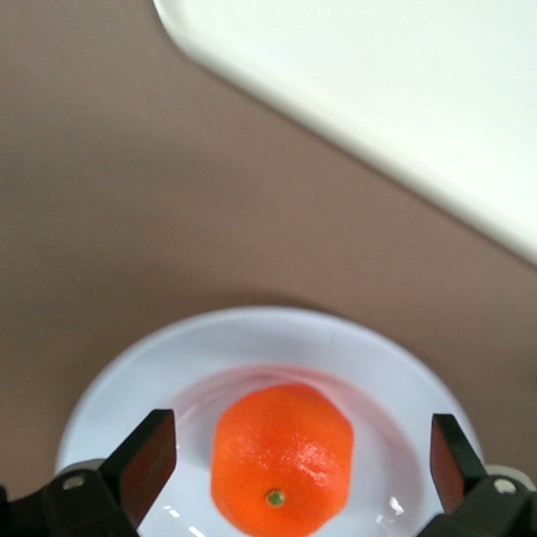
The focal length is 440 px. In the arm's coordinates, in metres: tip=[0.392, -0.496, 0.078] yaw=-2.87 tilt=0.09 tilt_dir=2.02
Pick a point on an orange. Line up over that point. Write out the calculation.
Orange: at (282, 459)
Where the gripper would land: (309, 372)
Offset right in the image ≈ -0.012 m
Offset up in the image ≈ -0.027 m
Image right, in the arm's axes = (cos(yaw), sin(yaw)) = (cos(-2.87), sin(-2.87)) = (-0.963, -0.268)
Image up, in the arm's axes = (-sin(yaw), cos(yaw)) = (0.268, -0.963)
Move = offset right · image right + offset up · image up = -0.012 · (-0.963, -0.268) + (-0.027) · (0.268, -0.963) = (0.004, 0.029) m
Target = tip + move = (0.392, -0.496) + (0.004, 0.029) = (0.396, -0.467) m
Distance to move = √(0.004² + 0.029²) = 0.029 m
Lined up already (within 0.02 m)? 0.029 ≥ 0.02, so no
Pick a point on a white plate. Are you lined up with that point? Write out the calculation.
White plate: at (339, 346)
Where the gripper would land: (309, 372)
Offset right in the image ≈ 0.016 m
Offset up in the image ≈ 0.015 m
Image right, in the arm's axes = (cos(yaw), sin(yaw)) = (cos(-2.87), sin(-2.87)) = (-0.963, -0.268)
Image up, in the arm's axes = (-sin(yaw), cos(yaw)) = (0.268, -0.963)
Move = offset right · image right + offset up · image up = 0.016 · (-0.963, -0.268) + 0.015 · (0.268, -0.963) = (-0.011, -0.019) m
Target = tip + move = (0.392, -0.496) + (-0.011, -0.019) = (0.381, -0.515) m
Distance to move = √((-0.011)² + (-0.019)²) = 0.022 m
Lined up (within 0.02 m)? 0.022 ≥ 0.02, so no
